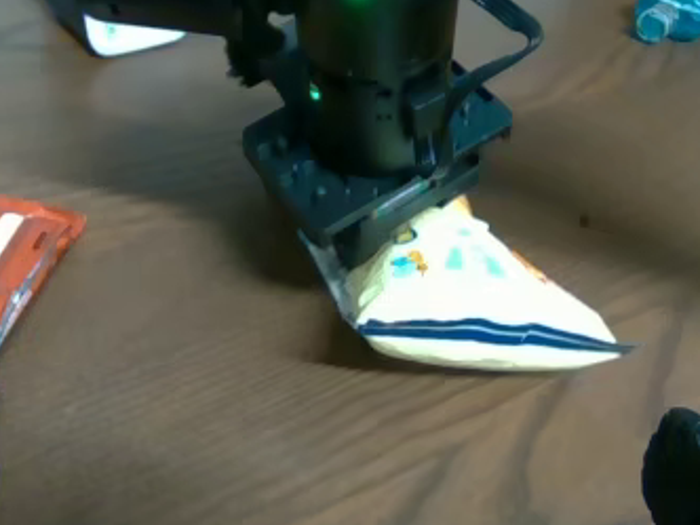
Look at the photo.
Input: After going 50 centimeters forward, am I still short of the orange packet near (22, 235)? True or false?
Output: False
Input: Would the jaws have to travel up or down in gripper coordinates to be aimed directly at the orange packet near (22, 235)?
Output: Down
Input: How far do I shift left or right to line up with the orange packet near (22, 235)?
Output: Left 15.2 centimeters
